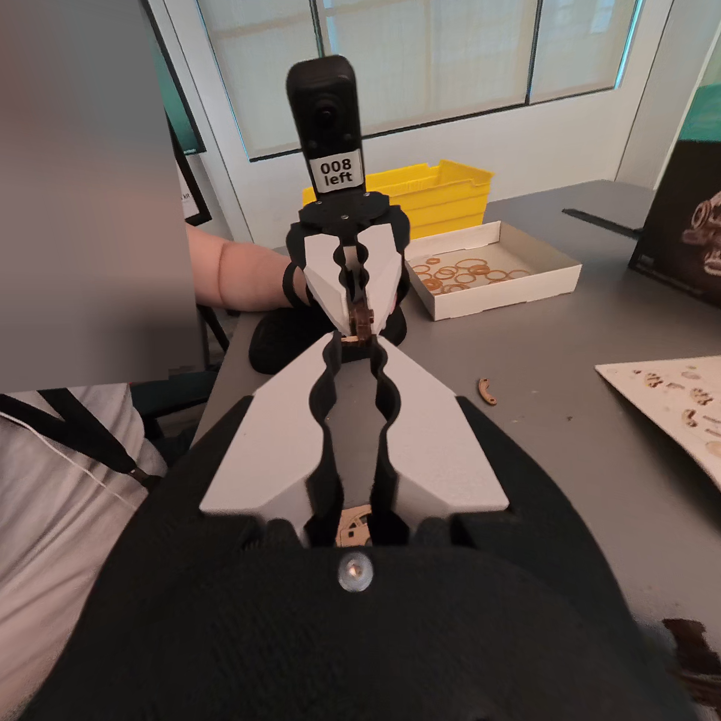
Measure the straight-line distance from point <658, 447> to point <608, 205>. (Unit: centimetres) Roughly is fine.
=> 53 centimetres
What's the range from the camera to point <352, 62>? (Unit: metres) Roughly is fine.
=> 2.17 metres
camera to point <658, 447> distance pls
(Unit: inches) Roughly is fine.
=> 8 inches
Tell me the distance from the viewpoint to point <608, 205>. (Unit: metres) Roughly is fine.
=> 0.54 metres
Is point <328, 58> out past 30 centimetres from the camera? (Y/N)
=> N
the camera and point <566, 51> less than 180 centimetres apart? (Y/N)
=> N
